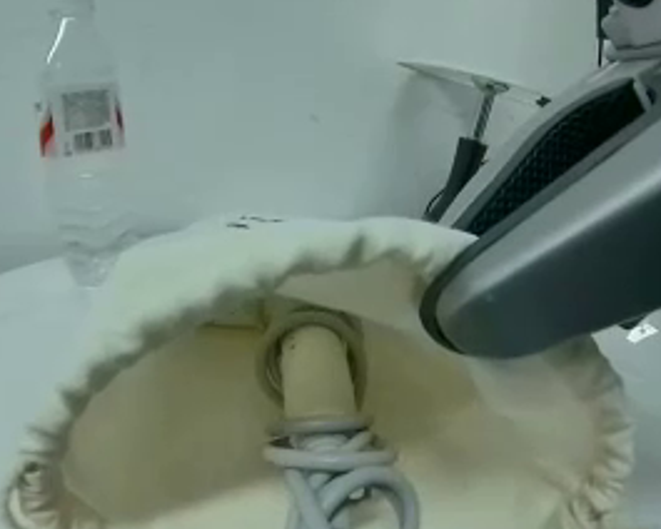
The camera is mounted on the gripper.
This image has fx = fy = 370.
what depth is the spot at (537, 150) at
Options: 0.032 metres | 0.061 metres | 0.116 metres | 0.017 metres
0.116 metres
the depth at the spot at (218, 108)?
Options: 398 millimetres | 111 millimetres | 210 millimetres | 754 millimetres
398 millimetres
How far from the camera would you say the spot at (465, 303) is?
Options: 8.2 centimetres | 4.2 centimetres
8.2 centimetres
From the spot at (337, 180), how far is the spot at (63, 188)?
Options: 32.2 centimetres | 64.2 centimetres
32.2 centimetres
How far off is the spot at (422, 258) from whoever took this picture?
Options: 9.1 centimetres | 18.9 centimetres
9.1 centimetres
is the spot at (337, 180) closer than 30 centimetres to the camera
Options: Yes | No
No
